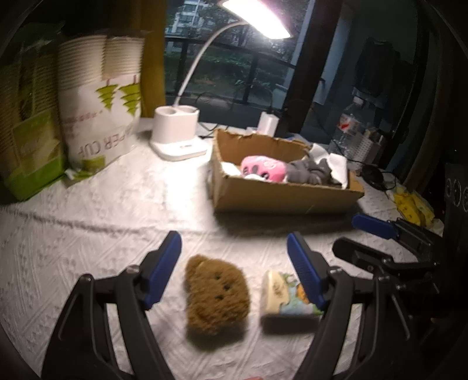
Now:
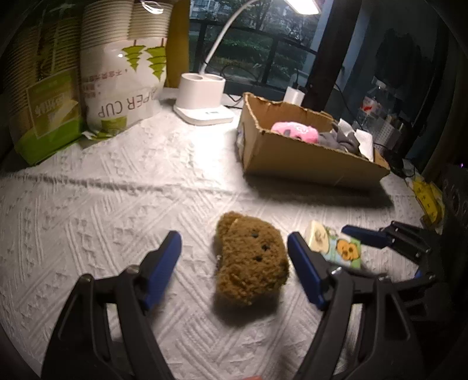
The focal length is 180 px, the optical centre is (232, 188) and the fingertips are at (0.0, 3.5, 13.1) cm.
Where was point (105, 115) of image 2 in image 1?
[85, 154]
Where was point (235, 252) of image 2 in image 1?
[200, 292]
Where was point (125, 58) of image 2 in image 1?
[99, 99]
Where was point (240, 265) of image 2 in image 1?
[204, 303]
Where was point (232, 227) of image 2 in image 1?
[198, 270]
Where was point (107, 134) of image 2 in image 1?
[88, 172]
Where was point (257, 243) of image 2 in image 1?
[218, 284]
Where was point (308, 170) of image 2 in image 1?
[276, 205]
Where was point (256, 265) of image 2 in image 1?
[218, 303]
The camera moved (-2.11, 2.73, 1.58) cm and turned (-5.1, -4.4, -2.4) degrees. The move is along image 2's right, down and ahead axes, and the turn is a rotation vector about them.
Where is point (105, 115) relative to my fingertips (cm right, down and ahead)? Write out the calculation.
In image 1: (85, 154)
Lens distortion: too large to triangulate
Depth by eye ≈ 19.1 cm
Right of the camera ≈ -18.0 cm
Down from the camera ≈ -10.5 cm
Offset = (right, down, depth) − fingertips = (-18.0, -10.5, 19.1) − (0.0, 3.5, 13.1) = (-18.0, -14.0, 6.0) cm
Is that point where the fingertips would close? no
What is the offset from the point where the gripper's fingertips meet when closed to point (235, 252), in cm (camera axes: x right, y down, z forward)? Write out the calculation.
In image 1: (200, 292)
Lens distortion: too large to triangulate
Depth by eye ≈ 11.8 cm
Right of the camera = (x − centre x) × depth / focal length = (235 − 232) × 11.8 / 180 = 0.2 cm
Down from the camera = (y − centre y) × depth / focal length = (252 − 188) × 11.8 / 180 = 4.2 cm
Offset = (right, down, depth) − fingertips = (0.2, 4.2, 11.8) − (0.0, 3.5, 13.1) = (0.2, 0.7, -1.3) cm
Is that point where the fingertips would close? yes
